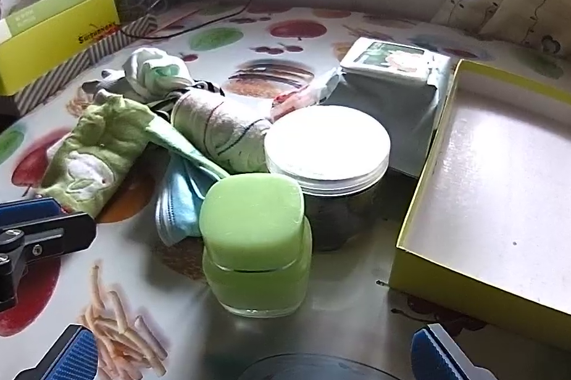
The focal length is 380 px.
Q: Say how far the whole yellow box located at column 4, row 68 is from the round lid located at column 333, row 149. In centimeters, please. Number only.
A: 53.6
Q: Give me the depth of the whole yellow box located at column 4, row 68. In centimeters, please. Number only.
A: 46.0
Q: How far is the round lid located at column 333, row 149 from me, looking through this camera in centimeters? Number only.
A: 19.7
Q: Could you tell me the width of the round lid located at column 333, row 149 in centimeters? Number only.
A: 6.7
